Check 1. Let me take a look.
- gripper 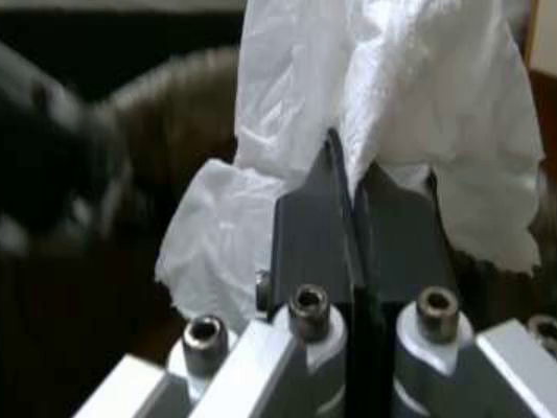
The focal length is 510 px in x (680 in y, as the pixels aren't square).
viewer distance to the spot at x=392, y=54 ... 4.8 in
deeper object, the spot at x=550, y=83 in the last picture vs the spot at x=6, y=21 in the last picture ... The spot at x=550, y=83 in the last picture
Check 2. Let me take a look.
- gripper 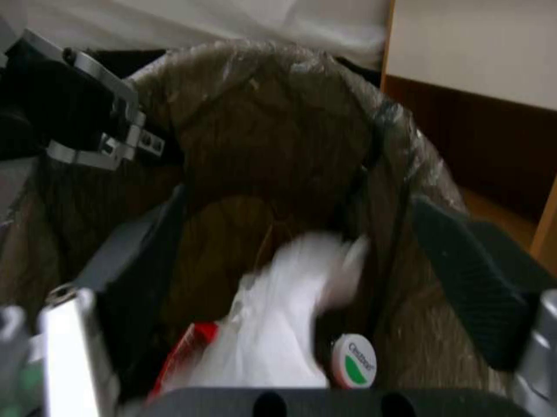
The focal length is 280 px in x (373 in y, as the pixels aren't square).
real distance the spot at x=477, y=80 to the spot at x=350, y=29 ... 9.9 in
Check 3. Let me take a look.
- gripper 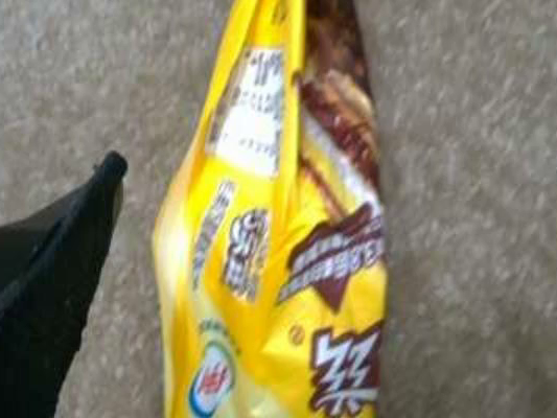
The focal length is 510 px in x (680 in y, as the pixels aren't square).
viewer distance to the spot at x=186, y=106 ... 7.3 in
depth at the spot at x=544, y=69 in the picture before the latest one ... 15.8 in
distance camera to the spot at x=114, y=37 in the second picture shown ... 18.1 in
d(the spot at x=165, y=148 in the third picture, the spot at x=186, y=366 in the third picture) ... 2.5 in
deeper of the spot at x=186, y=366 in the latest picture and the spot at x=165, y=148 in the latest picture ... The spot at x=165, y=148 in the latest picture
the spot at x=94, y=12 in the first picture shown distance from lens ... 20.8 in
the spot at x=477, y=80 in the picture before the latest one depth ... 19.0 in
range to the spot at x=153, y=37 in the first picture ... 21.9 in
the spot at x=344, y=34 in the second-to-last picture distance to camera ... 23.3 in
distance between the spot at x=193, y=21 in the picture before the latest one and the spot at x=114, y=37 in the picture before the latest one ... 5.1 in
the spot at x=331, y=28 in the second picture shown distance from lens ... 22.7 in
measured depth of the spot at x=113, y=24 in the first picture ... 21.3 in
